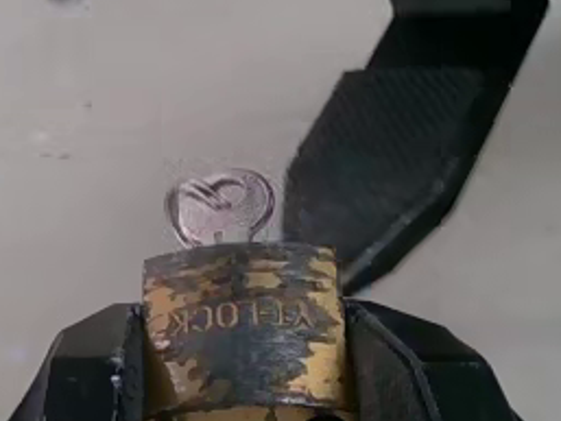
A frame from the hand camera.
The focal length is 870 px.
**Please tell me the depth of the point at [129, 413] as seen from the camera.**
8 centimeters

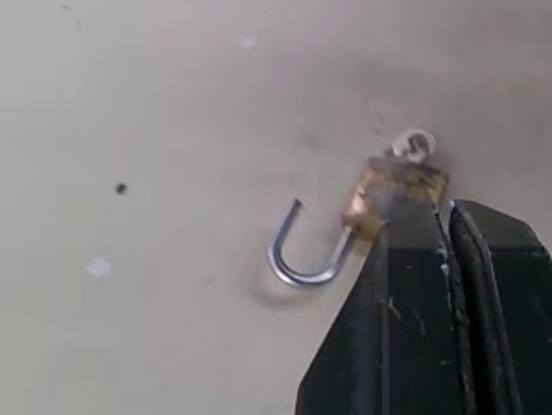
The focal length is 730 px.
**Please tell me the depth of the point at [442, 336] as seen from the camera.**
7 centimeters

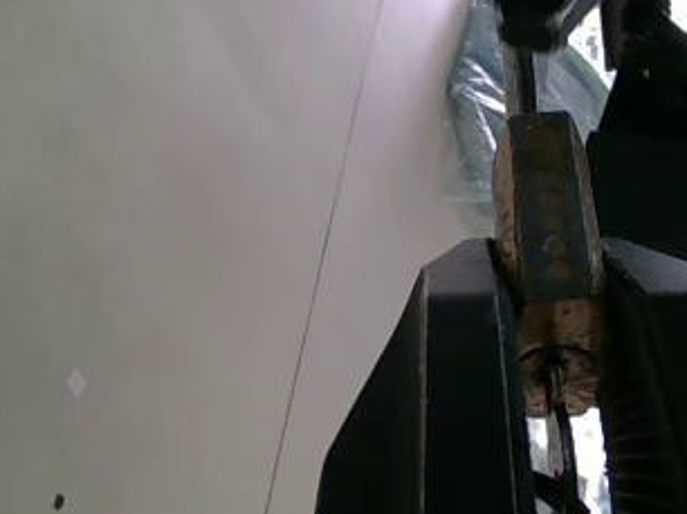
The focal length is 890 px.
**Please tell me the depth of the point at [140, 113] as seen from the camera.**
26 centimeters

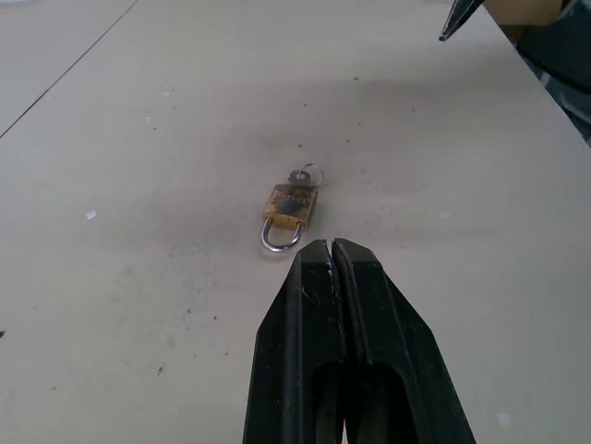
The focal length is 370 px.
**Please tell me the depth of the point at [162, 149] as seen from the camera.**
23 centimeters

